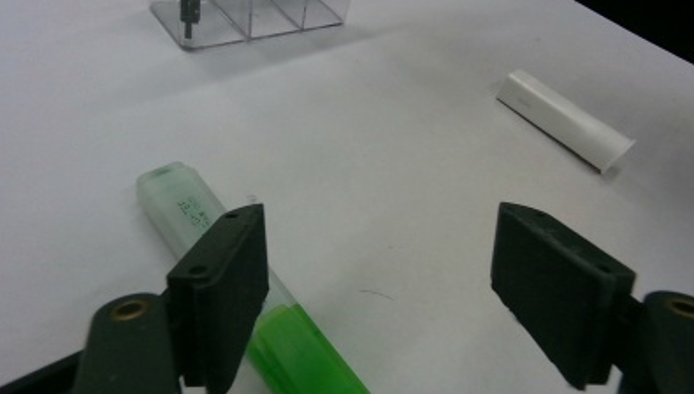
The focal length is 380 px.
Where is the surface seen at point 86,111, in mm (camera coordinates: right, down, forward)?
(-126, -41, 185)

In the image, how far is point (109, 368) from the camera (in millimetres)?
52

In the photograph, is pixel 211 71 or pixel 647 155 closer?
pixel 211 71

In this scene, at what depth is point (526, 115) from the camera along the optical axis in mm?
265

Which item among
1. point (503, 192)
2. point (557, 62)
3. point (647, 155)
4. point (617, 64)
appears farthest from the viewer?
point (617, 64)

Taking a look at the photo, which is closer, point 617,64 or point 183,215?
point 183,215

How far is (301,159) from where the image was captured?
0.198m

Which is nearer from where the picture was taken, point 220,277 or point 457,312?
point 220,277

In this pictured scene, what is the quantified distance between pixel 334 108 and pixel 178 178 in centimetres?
10.6

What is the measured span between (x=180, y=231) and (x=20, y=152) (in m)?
0.085

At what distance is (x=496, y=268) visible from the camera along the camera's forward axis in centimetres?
10.0

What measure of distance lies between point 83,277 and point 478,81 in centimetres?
27.3

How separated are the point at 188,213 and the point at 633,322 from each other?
0.456 ft

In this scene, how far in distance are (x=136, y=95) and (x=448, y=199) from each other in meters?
0.173

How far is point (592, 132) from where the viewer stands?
23.9cm

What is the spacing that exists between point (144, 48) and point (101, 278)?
0.149 metres

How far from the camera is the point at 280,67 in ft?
0.800

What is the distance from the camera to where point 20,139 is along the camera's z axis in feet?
0.548

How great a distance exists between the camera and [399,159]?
0.214 meters

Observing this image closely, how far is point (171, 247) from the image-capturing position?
148mm

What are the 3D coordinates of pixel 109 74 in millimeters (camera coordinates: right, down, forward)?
(-127, -65, 205)

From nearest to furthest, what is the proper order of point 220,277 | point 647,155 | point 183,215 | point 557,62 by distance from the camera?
point 220,277 → point 183,215 → point 647,155 → point 557,62

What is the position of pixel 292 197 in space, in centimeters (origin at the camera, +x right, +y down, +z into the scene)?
(-2.6, 0.0, 18.1)
